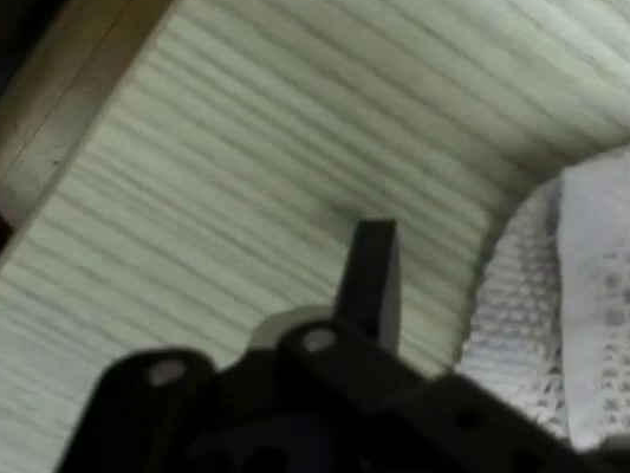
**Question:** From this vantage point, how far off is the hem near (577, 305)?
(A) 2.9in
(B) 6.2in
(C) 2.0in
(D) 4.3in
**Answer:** B

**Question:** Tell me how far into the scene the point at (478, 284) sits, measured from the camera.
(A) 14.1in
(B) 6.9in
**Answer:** B

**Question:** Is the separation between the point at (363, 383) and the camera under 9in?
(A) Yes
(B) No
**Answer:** A

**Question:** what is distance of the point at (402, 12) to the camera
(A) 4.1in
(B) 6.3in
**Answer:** B

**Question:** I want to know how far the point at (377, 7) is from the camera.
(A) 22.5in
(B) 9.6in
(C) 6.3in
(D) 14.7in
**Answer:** C

